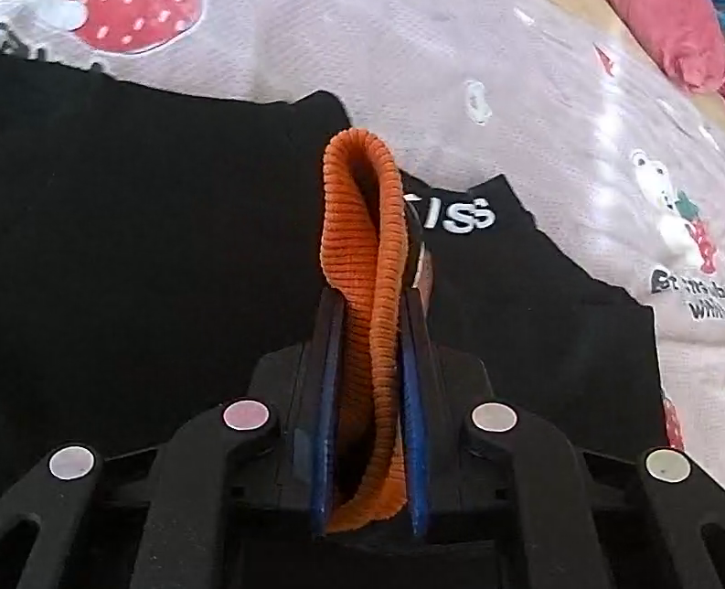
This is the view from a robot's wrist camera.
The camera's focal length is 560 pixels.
I'd like the distance from the camera to the spot at pixel (79,41). Answer in inches.
~9.2 inches

Locate the black garment with one point.
(47,230)

